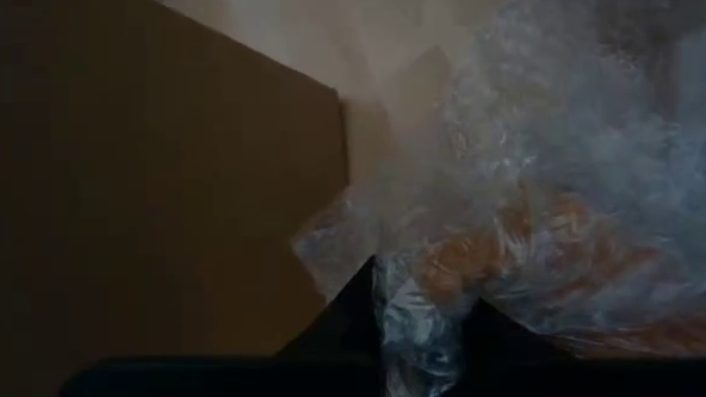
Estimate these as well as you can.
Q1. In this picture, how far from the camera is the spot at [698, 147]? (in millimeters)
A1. 141 mm

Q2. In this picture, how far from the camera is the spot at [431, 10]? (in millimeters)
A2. 215 mm

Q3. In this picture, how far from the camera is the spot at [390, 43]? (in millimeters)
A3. 227 mm

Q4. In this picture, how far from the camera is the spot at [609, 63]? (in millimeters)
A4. 161 mm

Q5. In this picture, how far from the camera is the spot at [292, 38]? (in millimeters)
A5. 268 mm

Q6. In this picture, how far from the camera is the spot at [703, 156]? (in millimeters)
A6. 140 mm

